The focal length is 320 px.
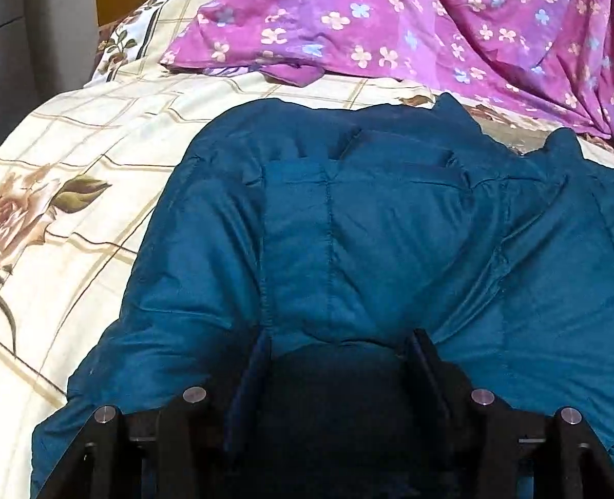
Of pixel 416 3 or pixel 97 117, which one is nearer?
pixel 97 117

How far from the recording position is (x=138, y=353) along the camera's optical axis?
0.311ft

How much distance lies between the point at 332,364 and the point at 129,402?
0.241 ft

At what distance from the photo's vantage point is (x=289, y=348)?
0.116 m

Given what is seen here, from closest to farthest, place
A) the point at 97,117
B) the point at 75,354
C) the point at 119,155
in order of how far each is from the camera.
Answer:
the point at 75,354
the point at 119,155
the point at 97,117

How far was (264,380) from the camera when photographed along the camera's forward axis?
0.100 m

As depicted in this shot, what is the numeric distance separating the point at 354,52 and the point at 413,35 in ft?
0.511

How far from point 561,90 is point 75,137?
0.993 meters

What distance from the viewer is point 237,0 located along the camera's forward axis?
41.0 cm

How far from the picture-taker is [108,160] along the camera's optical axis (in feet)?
0.847

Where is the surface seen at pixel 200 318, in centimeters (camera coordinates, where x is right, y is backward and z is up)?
(-3.9, -10.8, -2.4)

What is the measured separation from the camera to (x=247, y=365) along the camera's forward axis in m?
0.085

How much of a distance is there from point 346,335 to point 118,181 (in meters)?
0.233

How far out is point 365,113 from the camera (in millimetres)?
228

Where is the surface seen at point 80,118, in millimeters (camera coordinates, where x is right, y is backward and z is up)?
(-331, -342, 190)

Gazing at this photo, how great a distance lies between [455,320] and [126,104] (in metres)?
0.479

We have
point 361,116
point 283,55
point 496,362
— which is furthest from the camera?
point 283,55

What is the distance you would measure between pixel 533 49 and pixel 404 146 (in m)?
0.741

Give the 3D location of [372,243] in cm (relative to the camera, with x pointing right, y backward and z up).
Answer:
(2.6, -12.1, 0.3)

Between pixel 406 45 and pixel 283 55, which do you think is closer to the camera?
pixel 283 55

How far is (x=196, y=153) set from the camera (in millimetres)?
148

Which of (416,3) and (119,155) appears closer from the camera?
(119,155)

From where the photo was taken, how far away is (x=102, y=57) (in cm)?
54.3
